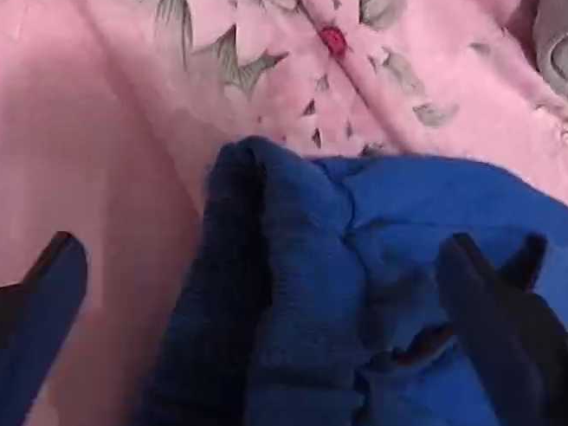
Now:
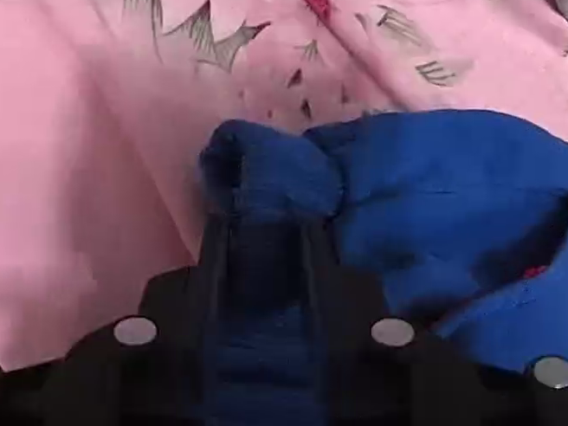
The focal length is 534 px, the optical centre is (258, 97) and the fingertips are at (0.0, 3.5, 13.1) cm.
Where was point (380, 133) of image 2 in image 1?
[382, 168]
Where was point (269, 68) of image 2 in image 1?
[286, 97]
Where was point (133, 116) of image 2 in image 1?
[164, 130]
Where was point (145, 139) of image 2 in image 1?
[174, 152]
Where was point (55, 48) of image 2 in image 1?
[91, 53]
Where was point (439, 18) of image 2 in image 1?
[433, 65]
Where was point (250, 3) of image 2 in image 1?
[272, 33]
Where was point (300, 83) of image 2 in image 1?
[312, 113]
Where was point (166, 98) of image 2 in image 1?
[193, 115]
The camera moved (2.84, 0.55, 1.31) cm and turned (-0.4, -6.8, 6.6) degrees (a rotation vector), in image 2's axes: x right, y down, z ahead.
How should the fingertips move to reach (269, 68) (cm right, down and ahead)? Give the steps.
In image 1: (286, 97)
Lens distortion: small
With the camera's turn undone = (286, 97) rotated by (0.4, 6.8, -6.6) degrees = (350, 86)
Parallax in x = 350 - 269 = 81 px
Pixels from centre = 350 - 258 = 92 px
Depth = (focal length * move right - pixels from centre * move ahead) / parallax = (534 * 2.84 - 92 * 1.31) / 81 = (1516.56 - 120.52) / 81 = 1396.04 / 81 = 17.2 cm
Right of the camera = (x - centre x) * depth / focal length = (269 - 258) * 17.2 / 534 = 0.4 cm
Down from the camera = (y - centre y) * depth / focal length = (68 - 97) * 17.2 / 534 = -0.9 cm
Offset = (right, down, depth) - fingertips = (0.4, -0.9, 17.2) - (0.0, 3.5, 13.1) = (0.4, -4.4, 4.1) cm
Is that point where the fingertips would close? no
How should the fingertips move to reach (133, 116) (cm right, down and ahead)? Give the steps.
In image 1: (164, 130)
Lens distortion: small
With the camera's turn undone = (164, 130) rotated by (0.4, 6.8, -6.6) degrees = (232, 133)
Parallax in x = 232 - 133 = 99 px
Pixels from centre = 232 - 258 = -26 px
Depth = (focal length * move right - pixels from centre * move ahead) / parallax = (534 * 2.84 - (-26) * 1.31) / 99 = (1516.56 - (-34.06)) / 99 = 1550.62 / 99 = 15.7 cm
Right of the camera = (x - centre x) * depth / focal length = (133 - 258) * 15.7 / 534 = -3.7 cm
Down from the camera = (y - centre y) * depth / focal length = (116 - 97) * 15.7 / 534 = 0.6 cm
Offset = (right, down, depth) - fingertips = (-3.7, 0.6, 15.7) - (0.0, 3.5, 13.1) = (-3.7, -2.9, 2.6) cm
Is that point where the fingertips would close? no
